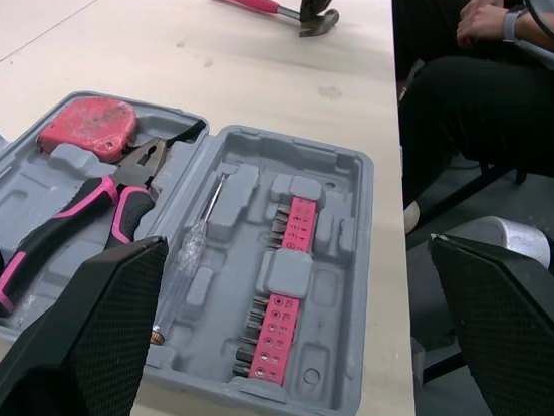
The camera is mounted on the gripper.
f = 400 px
Q: Which has more distance from the camera: the spot at pixel column 27, row 219 or the spot at pixel column 389, row 221?
A: The spot at pixel column 389, row 221.
Q: Which has more distance from the camera: the spot at pixel column 329, row 316 or the spot at pixel column 188, row 135?
A: The spot at pixel column 188, row 135.
Q: Which has more distance from the camera: the spot at pixel column 80, row 101 or the spot at pixel column 487, row 268?
A: The spot at pixel column 80, row 101.
Q: What depth would a depth sensor at the camera report for the spot at pixel column 340, row 313?
A: 21.7 centimeters.
Q: Distance of the spot at pixel column 329, row 316 relative to the spot at pixel column 80, row 101?
A: 24.5 centimeters.
